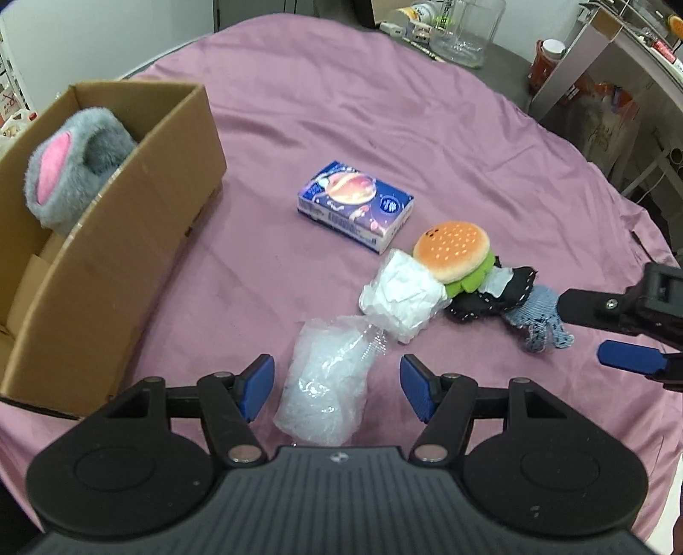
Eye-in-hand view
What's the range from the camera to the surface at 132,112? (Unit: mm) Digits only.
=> 167
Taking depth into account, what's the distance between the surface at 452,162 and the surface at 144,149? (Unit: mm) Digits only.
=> 247
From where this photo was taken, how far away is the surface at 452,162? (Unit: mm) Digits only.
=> 262
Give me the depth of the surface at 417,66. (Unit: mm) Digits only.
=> 337
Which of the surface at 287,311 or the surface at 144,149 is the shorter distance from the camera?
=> surface at 144,149
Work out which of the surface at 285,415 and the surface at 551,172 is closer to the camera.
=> surface at 285,415
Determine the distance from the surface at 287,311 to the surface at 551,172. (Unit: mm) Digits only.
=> 313
